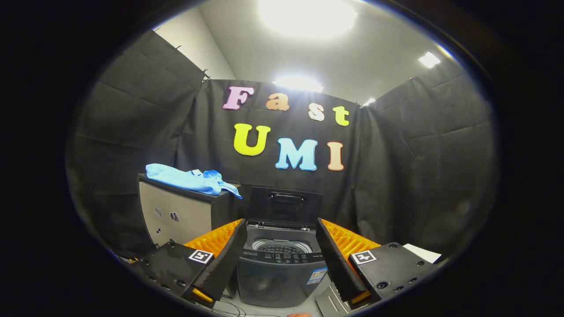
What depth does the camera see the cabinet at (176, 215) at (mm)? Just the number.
343
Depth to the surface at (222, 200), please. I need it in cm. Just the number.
43.5
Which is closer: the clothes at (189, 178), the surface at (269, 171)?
clothes at (189, 178)
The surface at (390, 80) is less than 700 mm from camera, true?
No
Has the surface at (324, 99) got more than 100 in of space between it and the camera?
No
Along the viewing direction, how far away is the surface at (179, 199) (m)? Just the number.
0.351
